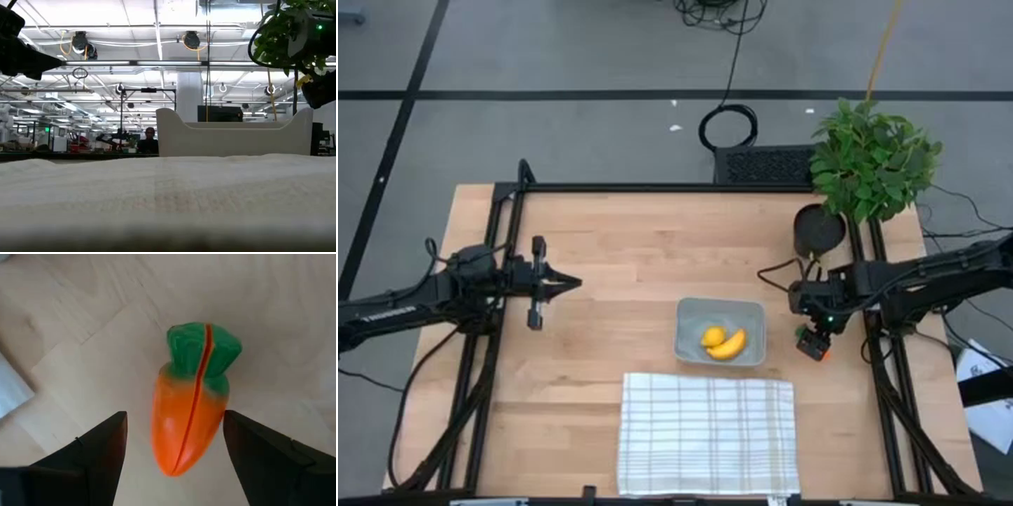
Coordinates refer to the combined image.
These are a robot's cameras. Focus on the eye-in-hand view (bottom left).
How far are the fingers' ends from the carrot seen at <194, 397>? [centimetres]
1.7 centimetres.

